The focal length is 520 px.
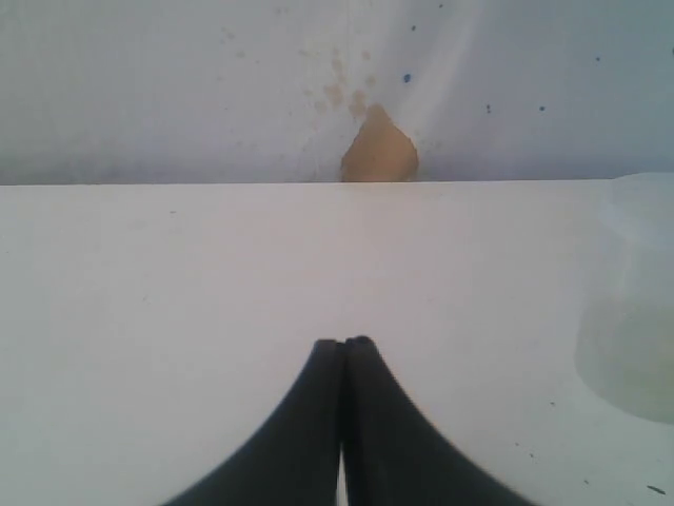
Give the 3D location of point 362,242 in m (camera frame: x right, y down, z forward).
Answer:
(0.026, 0.013, 0.492)

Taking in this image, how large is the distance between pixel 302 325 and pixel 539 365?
0.540 ft

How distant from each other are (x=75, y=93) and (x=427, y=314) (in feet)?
1.552

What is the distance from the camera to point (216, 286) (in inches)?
16.80

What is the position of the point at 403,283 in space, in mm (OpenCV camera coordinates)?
(57, 44, 431)

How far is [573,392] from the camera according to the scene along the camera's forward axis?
12.86 inches

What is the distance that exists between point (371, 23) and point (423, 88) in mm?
93

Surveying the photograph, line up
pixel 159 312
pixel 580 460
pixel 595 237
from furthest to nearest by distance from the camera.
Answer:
1. pixel 595 237
2. pixel 159 312
3. pixel 580 460

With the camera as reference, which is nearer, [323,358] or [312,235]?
[323,358]

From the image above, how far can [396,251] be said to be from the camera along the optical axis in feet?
1.565

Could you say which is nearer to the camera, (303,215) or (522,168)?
(303,215)

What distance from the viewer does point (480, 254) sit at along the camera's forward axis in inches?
18.63

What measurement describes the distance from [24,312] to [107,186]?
0.249 meters

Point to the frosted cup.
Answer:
(633, 305)

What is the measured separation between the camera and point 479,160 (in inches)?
25.22

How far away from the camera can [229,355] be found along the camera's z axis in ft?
1.155

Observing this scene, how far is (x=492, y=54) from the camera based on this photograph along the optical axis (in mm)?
581

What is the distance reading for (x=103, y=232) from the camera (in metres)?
0.512
